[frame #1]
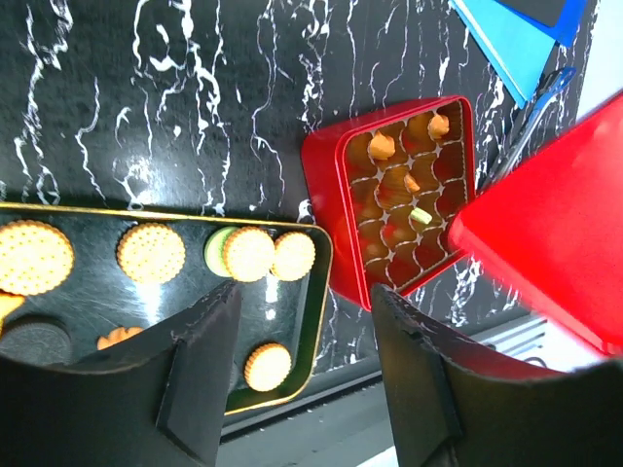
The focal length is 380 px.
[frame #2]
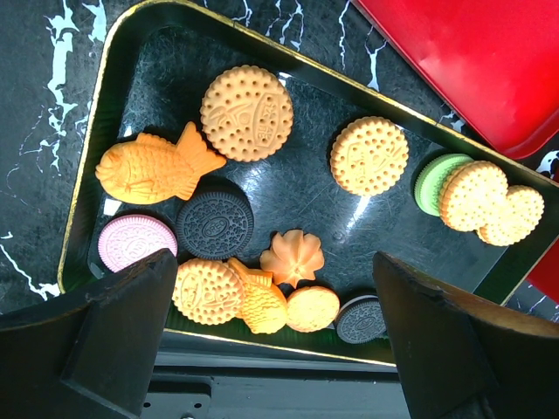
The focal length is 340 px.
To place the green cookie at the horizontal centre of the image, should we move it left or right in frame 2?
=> left
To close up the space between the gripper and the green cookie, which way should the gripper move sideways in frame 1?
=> left
